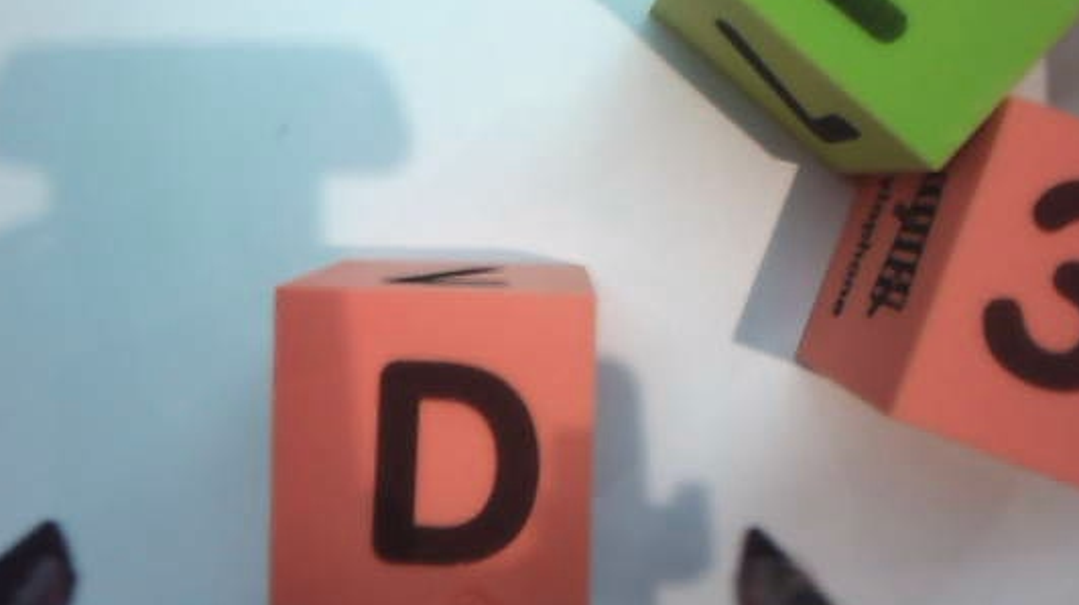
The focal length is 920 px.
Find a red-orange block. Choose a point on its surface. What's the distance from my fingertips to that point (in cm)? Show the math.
Where the fingertips would meet: at (398, 560), depth ≈ 9.5 cm
Red-orange block: at (966, 311), depth ≈ 13.7 cm
Ahead = object depth - fingertip depth = 13.7 - 9.5 = 4.2 cm
Right of the fingertips ≈ 8.0 cm
Down from the fingertips ≈ -2.0 cm
Distance = sqrt(ahead^2 + right^2 + down^2) = sqrt(4.2^2 + 8.0^2 + (-2.0)^2) = 9.3 cm
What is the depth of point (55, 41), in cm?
19.6
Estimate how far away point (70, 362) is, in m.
0.196
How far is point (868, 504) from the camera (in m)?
0.187
